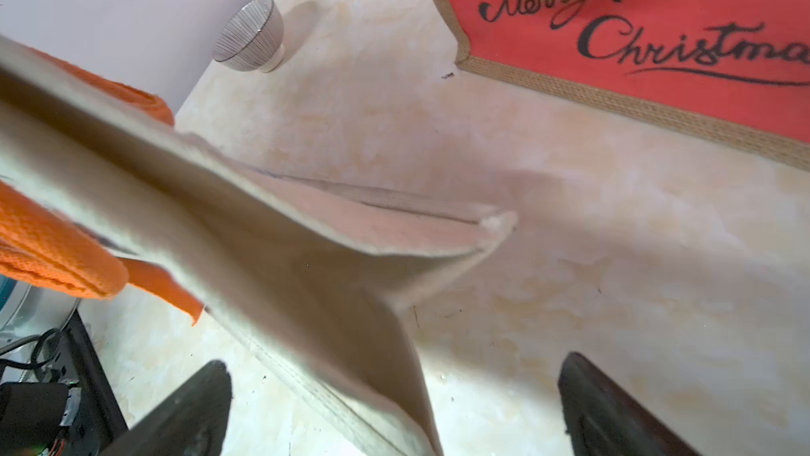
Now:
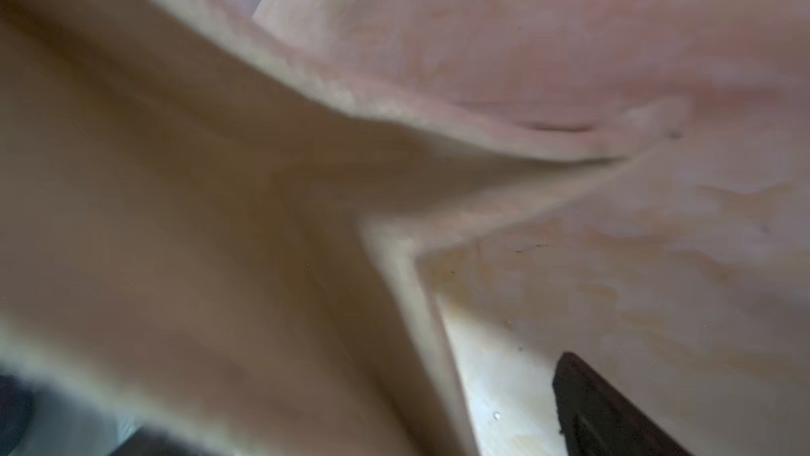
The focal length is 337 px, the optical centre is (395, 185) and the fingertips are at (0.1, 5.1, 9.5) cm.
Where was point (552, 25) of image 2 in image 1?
[460, 132]
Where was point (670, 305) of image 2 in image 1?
[551, 351]
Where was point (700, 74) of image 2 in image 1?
[556, 177]
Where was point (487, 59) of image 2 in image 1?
[413, 154]
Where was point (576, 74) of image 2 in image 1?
[478, 172]
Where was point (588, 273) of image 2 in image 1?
[497, 331]
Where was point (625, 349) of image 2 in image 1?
[526, 387]
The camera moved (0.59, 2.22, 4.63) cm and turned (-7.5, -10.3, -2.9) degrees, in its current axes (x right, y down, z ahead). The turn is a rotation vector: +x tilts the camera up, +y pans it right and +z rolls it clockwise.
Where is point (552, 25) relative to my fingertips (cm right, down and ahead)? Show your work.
Same point in image 1: (460, 132)
Lens distortion: small, but non-square pixels can throw off triangulation
Depth by eye ≈ 21.8 cm
Right of the camera ≈ 10.1 cm
Down from the camera ≈ -9.6 cm
From the fingertips = (right, down, depth) - fingertips = (10.1, -9.6, 21.8) - (0.1, 5.1, 9.5) = (10.0, -14.7, 12.3) cm
Would the fingertips close on that exact spot? no
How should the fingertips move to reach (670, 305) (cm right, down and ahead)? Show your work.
Same point in image 1: (551, 351)
Lens distortion: small
Corrected for the turn = (551, 351) rotated by (7.5, 10.3, 2.9) degrees = (612, 322)
Parallax in x = 612 - 670 = -58 px
Pixels from centre = 612 - 395 = 217 px
Depth = (focal length * move right - pixels from centre * move ahead) / parallax = (337 * 0.59 - 217 * 4.63) / (-58) = (198.83 - 1004.71) / (-58) = -805.88 / (-58) = 13.9 cm
Right of the camera ≈ 11.4 cm
Down from the camera ≈ 4.6 cm
From the fingertips = (right, down, depth) - fingertips = (11.4, 4.6, 13.9) - (0.1, 5.1, 9.5) = (11.3, -0.5, 4.4) cm
Would the fingertips close on that exact spot? no
